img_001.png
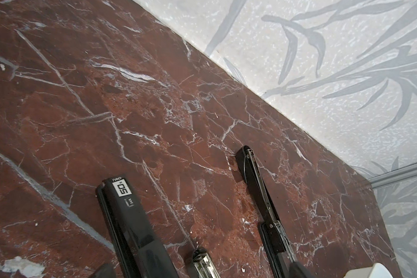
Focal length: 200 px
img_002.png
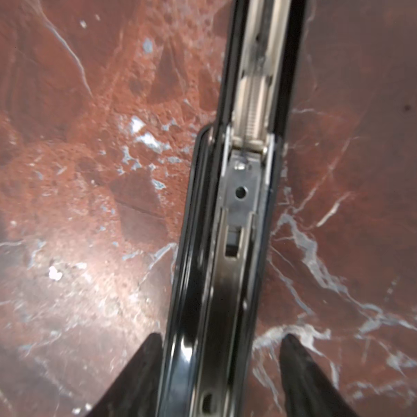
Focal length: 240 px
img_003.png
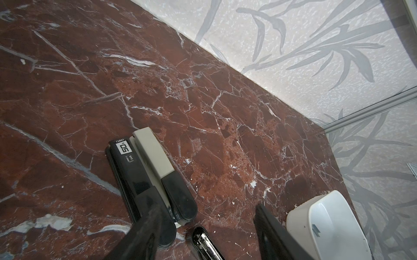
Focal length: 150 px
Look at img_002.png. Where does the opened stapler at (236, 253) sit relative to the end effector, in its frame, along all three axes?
0.007 m right, 0.041 m up, 0.001 m forward
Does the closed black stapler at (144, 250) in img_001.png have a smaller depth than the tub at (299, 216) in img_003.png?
Yes
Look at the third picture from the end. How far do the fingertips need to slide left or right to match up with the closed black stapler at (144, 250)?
0.053 m left
